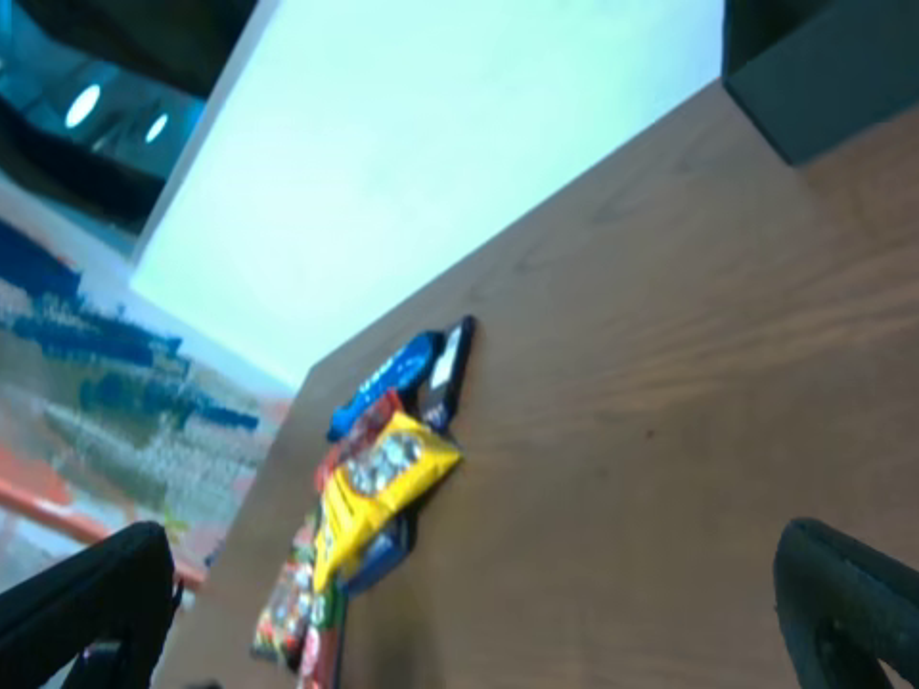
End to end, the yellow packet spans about 13.5 centimetres.
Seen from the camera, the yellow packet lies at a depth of 52.3 centimetres.
